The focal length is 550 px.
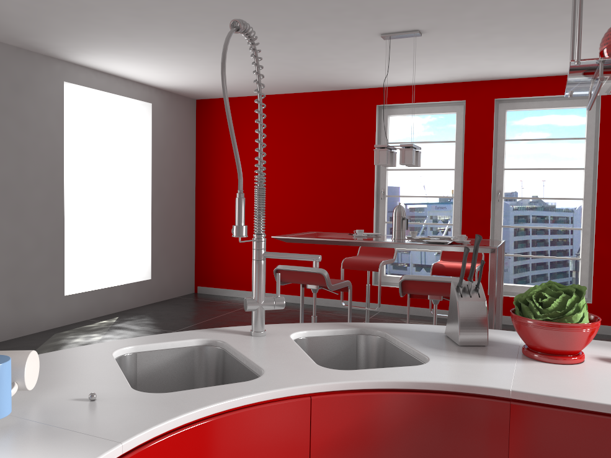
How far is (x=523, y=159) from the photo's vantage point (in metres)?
5.87

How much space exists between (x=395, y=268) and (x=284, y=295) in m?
1.44

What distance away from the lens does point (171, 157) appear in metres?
6.92

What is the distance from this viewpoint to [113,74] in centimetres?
590

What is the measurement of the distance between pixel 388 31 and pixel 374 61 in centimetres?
90

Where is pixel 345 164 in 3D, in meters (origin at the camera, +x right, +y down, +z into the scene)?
(0.48, -0.76, 6.54)

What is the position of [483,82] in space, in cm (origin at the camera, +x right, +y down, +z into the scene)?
(191, -156, 588)

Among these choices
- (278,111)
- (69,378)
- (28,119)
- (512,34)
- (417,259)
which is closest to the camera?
(69,378)

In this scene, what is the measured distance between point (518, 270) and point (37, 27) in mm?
5108

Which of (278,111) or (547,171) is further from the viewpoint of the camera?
(278,111)

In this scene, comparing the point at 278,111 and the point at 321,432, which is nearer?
the point at 321,432

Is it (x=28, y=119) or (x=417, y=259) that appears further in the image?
(x=417, y=259)

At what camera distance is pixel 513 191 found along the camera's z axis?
19.4 feet

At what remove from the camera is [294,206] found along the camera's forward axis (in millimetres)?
6833

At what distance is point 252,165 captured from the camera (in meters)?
7.05

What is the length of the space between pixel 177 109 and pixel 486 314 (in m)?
6.05

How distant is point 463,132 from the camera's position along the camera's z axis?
20.0ft

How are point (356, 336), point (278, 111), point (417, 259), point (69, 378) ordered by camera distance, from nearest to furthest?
point (69, 378), point (356, 336), point (417, 259), point (278, 111)

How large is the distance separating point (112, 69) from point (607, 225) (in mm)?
5251

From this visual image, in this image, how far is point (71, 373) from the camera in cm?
130

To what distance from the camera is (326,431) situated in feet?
4.17

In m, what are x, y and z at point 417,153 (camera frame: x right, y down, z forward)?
(0.88, -0.59, 4.32)

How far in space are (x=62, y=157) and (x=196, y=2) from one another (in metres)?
2.50
